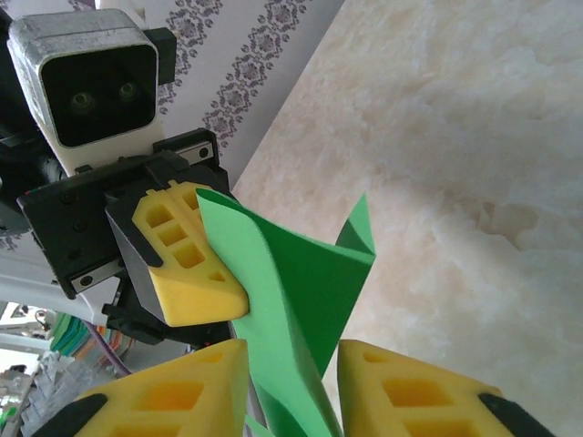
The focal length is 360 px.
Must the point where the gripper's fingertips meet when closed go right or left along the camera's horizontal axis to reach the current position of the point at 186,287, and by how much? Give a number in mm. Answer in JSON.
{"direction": "left", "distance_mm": 41}

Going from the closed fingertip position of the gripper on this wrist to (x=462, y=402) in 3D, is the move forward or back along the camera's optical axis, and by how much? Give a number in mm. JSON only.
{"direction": "back", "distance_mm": 32}

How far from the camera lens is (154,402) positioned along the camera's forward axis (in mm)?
68

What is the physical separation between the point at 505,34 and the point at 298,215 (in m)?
0.28

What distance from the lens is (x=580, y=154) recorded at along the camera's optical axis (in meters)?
0.21

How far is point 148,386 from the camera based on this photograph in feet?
0.22

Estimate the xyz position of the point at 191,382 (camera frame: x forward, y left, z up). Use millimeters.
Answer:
(71, 20, -32)

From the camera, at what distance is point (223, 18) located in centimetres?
63.9

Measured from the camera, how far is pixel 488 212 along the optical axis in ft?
0.81

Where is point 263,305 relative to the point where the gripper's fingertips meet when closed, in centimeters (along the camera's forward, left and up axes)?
(3.2, 1.0, 0.6)

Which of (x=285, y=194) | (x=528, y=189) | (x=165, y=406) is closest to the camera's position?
(x=165, y=406)

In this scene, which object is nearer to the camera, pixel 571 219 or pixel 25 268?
pixel 571 219

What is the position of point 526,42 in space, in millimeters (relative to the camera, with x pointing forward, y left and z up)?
(275, -182, 140)

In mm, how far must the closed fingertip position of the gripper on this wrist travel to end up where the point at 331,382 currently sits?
235

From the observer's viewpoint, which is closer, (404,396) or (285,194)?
(404,396)

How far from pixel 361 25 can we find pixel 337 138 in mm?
205

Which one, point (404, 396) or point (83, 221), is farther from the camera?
point (83, 221)

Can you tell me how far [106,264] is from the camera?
18.5cm

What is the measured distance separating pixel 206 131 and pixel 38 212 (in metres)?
0.09

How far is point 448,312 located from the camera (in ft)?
0.79

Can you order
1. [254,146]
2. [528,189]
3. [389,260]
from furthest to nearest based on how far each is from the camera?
[254,146], [389,260], [528,189]

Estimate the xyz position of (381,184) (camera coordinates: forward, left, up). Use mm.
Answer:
(351, -88, 37)

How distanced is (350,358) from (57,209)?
0.452 feet

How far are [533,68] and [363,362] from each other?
0.28 m

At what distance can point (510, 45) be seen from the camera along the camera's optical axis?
0.29 m

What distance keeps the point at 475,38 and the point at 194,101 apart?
508 millimetres

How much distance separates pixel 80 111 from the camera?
0.14 meters
